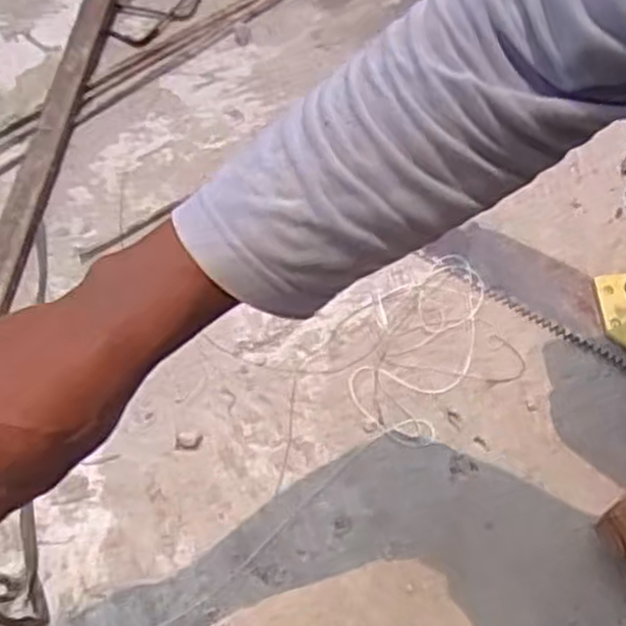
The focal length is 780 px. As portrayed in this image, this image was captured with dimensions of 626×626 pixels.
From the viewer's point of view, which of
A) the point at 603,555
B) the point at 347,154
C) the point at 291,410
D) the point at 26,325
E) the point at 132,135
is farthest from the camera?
the point at 132,135

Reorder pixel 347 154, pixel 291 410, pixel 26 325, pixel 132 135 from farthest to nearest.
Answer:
pixel 132 135 > pixel 291 410 > pixel 26 325 > pixel 347 154

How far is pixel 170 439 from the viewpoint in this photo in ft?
2.596

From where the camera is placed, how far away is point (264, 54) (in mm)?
984

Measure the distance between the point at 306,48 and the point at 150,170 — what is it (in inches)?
10.10

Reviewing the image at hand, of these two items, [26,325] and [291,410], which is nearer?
[26,325]

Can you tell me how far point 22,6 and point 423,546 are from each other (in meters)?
0.863

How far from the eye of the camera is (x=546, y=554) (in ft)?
2.399

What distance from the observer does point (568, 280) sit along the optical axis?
0.812 meters

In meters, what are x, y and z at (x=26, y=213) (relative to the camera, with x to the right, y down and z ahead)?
(-0.321, -0.115, 0.903)

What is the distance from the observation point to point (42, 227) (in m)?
0.908

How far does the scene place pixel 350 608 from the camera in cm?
72.5

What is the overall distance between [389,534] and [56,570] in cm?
30.1

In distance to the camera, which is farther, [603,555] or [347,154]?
[603,555]

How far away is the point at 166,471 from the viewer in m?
0.782

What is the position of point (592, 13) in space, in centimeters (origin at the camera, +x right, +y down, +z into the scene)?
(10.9, -11.7, 28.4)

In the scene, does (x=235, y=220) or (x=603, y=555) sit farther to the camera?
(x=603, y=555)

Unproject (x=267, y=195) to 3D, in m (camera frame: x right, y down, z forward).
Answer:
(-0.020, -0.054, 0.351)

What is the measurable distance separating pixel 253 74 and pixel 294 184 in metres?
0.676

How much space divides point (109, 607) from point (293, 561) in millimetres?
163

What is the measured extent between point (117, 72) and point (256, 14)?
19.6 centimetres

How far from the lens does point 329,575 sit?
2.414 feet

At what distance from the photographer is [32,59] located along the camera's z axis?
1.017 meters
